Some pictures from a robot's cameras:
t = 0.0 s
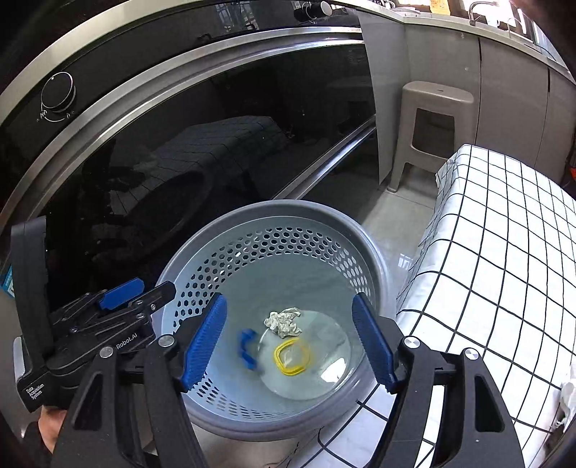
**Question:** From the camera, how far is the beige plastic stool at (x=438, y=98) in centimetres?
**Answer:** 49

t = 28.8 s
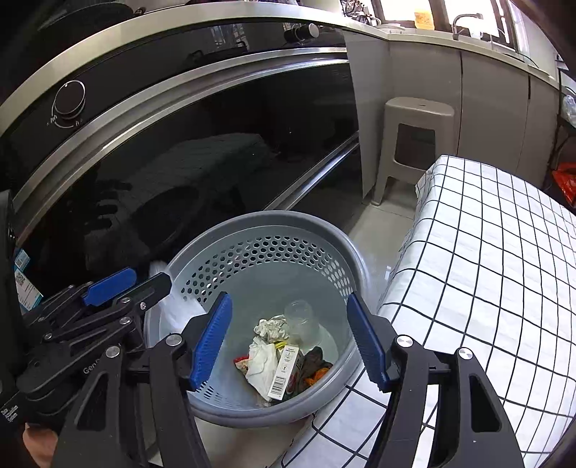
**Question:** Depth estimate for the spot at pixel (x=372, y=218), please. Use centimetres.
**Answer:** 91

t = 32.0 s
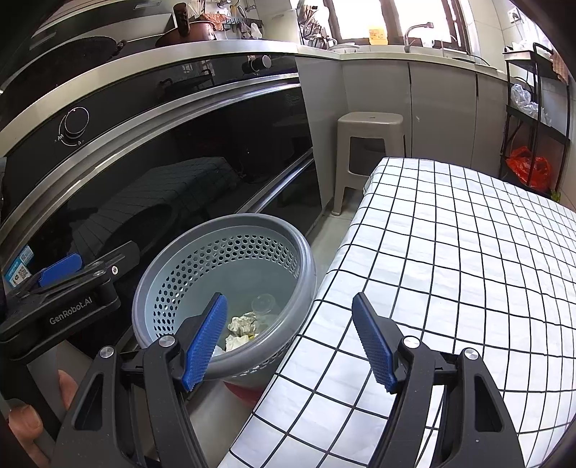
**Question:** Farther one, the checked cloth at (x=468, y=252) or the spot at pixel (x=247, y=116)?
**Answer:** spot at pixel (x=247, y=116)

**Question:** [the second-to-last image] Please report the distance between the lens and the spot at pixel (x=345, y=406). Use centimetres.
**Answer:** 14

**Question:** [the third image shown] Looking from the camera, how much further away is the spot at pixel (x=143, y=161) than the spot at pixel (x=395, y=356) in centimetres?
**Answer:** 22

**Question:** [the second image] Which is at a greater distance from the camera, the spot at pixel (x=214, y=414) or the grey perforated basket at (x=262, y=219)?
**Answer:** grey perforated basket at (x=262, y=219)

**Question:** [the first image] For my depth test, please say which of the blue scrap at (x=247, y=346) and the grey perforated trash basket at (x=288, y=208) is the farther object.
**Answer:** blue scrap

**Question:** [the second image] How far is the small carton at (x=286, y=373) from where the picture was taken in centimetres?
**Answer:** 32

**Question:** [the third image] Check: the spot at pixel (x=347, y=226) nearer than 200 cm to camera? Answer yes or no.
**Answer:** Yes.

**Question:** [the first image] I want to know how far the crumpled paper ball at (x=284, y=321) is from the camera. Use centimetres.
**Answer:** 41

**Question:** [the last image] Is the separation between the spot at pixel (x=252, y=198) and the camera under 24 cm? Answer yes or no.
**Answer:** No.

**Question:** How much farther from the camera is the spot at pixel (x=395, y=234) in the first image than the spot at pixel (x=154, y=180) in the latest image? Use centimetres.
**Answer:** 44

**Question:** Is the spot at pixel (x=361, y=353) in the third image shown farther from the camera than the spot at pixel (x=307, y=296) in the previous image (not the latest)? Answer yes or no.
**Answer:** No.

